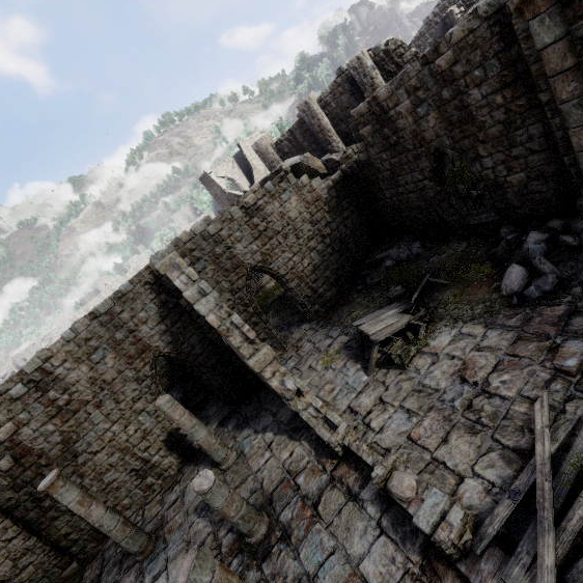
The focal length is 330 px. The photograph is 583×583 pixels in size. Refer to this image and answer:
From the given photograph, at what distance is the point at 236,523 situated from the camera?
8.27 m

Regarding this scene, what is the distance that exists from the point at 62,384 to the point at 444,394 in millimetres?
12766

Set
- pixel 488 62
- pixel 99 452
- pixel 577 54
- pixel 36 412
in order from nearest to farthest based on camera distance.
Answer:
pixel 577 54 → pixel 488 62 → pixel 36 412 → pixel 99 452

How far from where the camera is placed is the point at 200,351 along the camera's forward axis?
554 inches

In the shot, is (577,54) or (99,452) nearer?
(577,54)

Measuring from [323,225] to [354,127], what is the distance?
4483 mm

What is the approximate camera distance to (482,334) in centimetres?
904

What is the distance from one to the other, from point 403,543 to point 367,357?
5503 millimetres

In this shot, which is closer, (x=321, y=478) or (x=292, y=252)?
(x=321, y=478)

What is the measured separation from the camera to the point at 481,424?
708 centimetres

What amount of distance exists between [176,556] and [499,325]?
446 inches

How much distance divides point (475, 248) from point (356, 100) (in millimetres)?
14650

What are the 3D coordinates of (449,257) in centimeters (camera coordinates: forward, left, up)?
(1264, -616, 133)

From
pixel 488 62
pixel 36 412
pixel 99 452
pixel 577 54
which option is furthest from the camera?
pixel 99 452

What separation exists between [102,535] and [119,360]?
265 inches

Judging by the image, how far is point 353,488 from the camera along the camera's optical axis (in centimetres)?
792

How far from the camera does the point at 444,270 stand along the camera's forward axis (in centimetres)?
1245

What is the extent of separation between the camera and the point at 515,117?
9003mm

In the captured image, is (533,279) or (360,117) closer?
(533,279)

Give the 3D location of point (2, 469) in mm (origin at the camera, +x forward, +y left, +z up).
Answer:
(11653, 9677, -5956)

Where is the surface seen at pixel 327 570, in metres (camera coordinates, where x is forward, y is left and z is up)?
(6.82, -0.74, -5.64)

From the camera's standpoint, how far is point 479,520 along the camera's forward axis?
228 inches

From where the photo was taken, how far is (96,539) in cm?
1308
